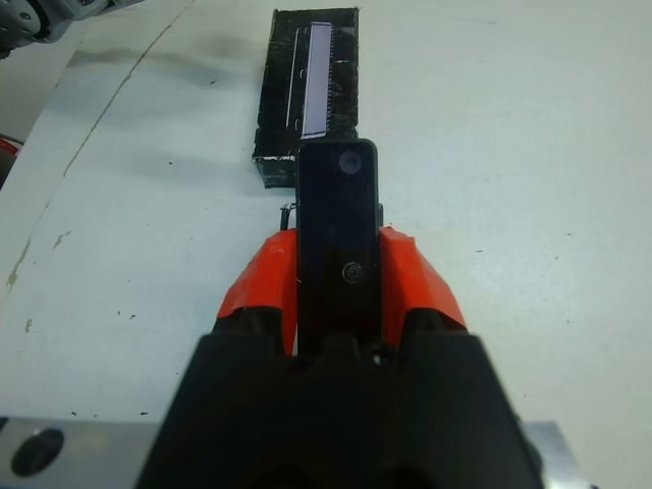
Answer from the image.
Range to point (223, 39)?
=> 8.5 inches
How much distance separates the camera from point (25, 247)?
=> 6.8 inches
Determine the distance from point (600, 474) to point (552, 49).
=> 9.2 inches
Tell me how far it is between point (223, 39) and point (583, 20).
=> 9.7 inches
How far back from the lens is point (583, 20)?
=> 7.7 inches
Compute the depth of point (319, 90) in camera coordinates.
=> 6.3 inches
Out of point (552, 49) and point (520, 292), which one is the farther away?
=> Point (552, 49)
